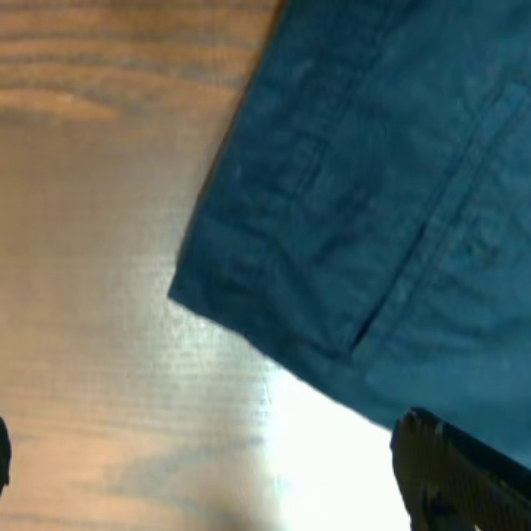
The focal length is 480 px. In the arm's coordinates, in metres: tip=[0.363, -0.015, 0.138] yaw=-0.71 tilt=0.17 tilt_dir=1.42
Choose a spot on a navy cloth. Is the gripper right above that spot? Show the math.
Navy cloth: pixel (425, 251)
Going straight down, the gripper lands at: (227, 241)
Offset right in the picture ≈ 0.094 m
Offset up in the picture ≈ -0.001 m
Picture right, in the arm's axes = (cos(yaw), sin(yaw)) = (cos(-0.71), sin(-0.71)) = (0.758, -0.652)
Picture up, in the arm's axes = (-sin(yaw), cos(yaw)) = (0.652, 0.758)
Move = offset right × picture right + offset up × picture up = 0.094 × (0.758, -0.652) + (-0.001) × (0.652, 0.758) = (0.071, -0.062) m
Goal = tip + move = (0.363, -0.015) + (0.071, -0.062) = (0.434, -0.077) m
Distance to move = √(0.071² + (-0.062)²) = 0.094 m
Lined up (within 0.02 m)? 0.094 ≥ 0.02, so no
